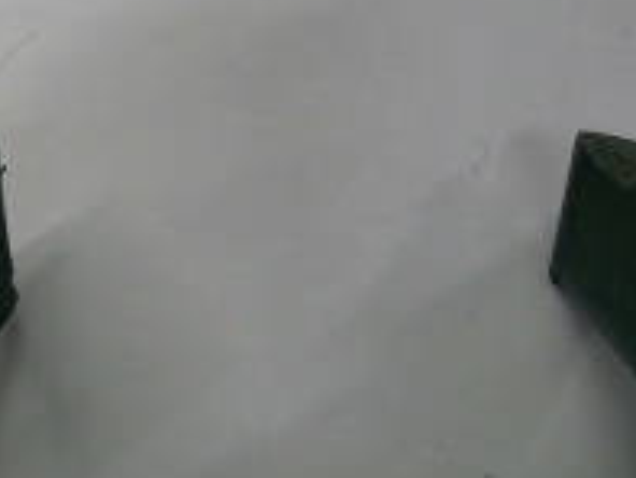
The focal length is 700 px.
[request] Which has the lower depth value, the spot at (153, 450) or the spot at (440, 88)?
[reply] Should be the spot at (153, 450).
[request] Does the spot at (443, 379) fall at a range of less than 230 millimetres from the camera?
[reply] Yes.
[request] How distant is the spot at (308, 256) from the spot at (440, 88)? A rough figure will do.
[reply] Just about 38 millimetres.
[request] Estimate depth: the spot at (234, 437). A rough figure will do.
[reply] It's roughly 97 millimetres from the lens.
